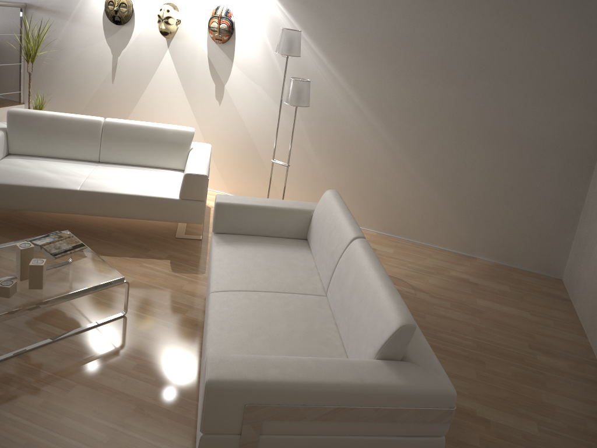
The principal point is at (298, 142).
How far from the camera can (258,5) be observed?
453cm

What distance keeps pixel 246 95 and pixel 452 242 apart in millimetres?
2250

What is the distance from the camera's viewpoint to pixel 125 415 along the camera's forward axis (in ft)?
7.26

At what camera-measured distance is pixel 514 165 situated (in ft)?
13.6

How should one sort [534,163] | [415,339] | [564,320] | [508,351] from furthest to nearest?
[534,163], [564,320], [508,351], [415,339]

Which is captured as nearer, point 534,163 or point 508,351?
point 508,351

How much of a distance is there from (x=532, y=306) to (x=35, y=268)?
326cm

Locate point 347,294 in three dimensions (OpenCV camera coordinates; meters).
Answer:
(0.23, 0.70, 2.34)

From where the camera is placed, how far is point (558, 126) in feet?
13.1

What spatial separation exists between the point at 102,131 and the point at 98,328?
1850mm

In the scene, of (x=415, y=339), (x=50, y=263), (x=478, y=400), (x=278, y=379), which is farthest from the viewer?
(x=50, y=263)

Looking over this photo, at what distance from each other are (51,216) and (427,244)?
3.12 meters

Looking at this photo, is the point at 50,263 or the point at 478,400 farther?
the point at 50,263

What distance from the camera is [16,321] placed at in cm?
270

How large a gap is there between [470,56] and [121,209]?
2.92 meters

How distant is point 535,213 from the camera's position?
4.17 meters

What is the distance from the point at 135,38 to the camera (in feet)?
16.2

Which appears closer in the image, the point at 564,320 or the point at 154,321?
the point at 154,321

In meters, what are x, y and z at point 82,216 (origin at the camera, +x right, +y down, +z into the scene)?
(-1.71, 0.59, 4.05)

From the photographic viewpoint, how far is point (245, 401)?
1.70 meters

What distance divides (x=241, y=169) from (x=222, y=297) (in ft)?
7.97

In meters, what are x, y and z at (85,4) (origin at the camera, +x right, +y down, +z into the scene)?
(-2.10, -1.36, 5.04)

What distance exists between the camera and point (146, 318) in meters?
2.89
